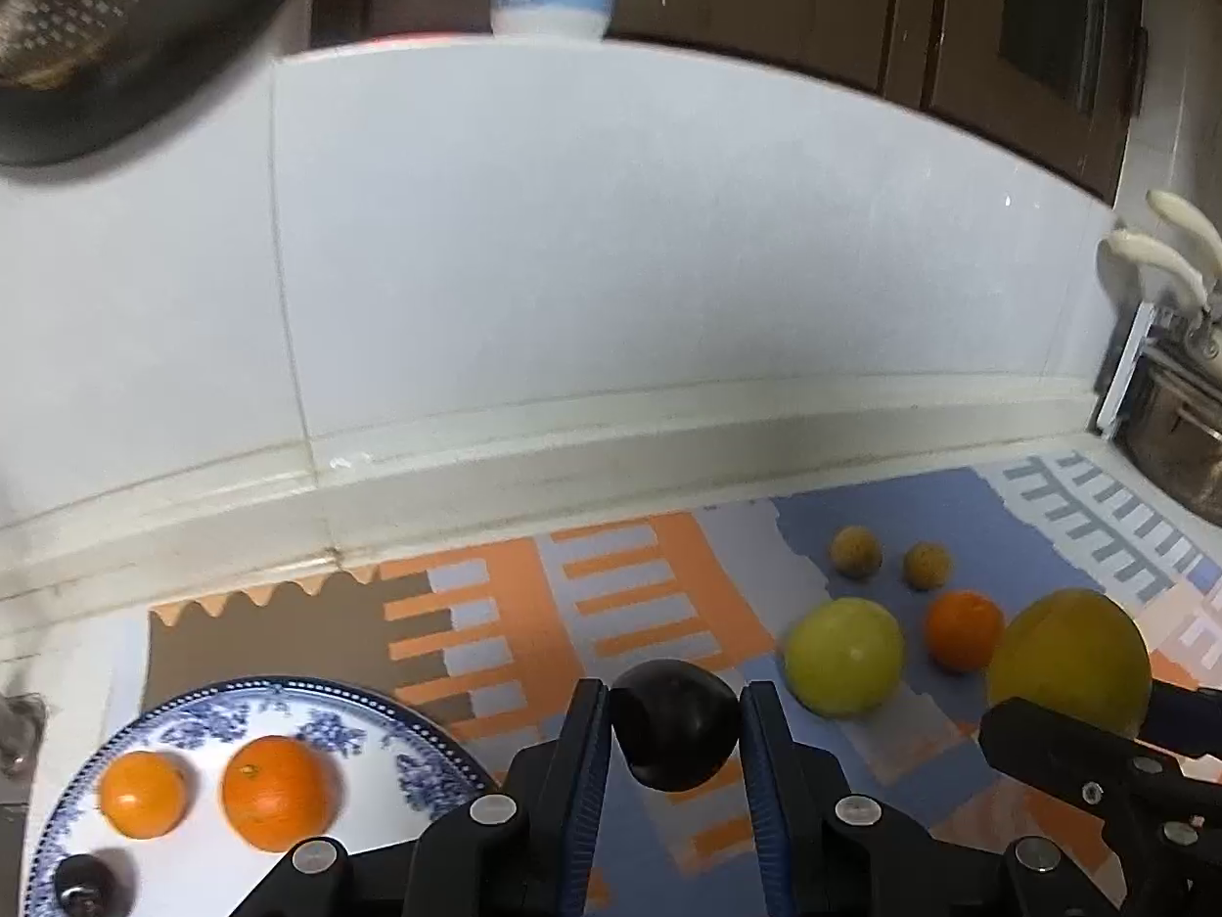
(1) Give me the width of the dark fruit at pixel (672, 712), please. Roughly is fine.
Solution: My estimate is 1 inch.
